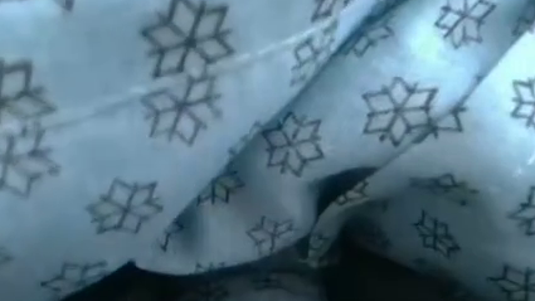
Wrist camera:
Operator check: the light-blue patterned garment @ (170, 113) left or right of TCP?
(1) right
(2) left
2
